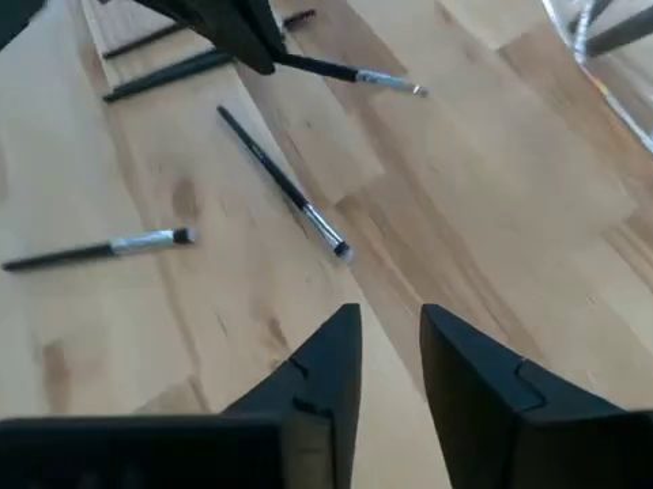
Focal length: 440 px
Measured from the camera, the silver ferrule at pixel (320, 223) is 23.3 cm away.
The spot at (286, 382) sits 6.7 cm from the camera.
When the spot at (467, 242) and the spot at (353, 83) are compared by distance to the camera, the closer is the spot at (467, 242).
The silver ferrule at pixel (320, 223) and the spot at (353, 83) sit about 9.4 cm from each other.
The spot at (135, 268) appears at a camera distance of 26.3 cm.
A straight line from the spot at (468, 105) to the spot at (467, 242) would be 8.1 cm long.
